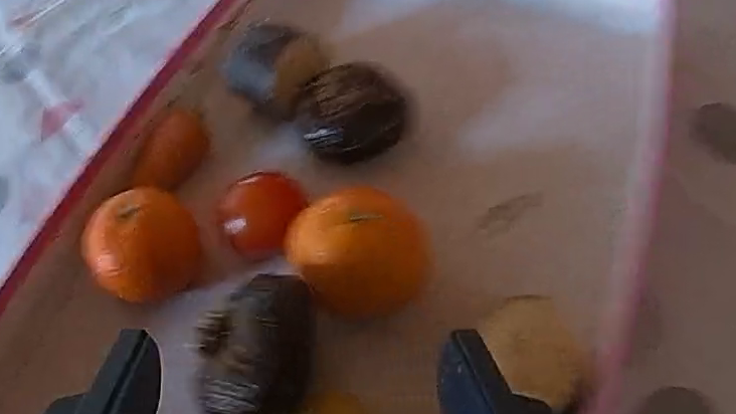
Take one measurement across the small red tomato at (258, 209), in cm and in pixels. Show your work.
Real span ≈ 3.0 cm
Opposite edges: (235, 251), (281, 172)
Span in pixels = √((281 - 235)² + (251 - 172)²) = 91 px
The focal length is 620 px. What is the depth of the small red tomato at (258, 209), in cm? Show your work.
Distance = focal length × real span / span in pixels = 620 × 3.0 / 91 = 20.4 cm
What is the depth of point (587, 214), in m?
0.194
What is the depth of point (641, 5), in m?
0.222
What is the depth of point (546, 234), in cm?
19.5
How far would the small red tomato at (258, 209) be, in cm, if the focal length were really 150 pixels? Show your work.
Distance = focal length × real span / span in pixels = 150 × 3.0 / 91 = 4.9 cm
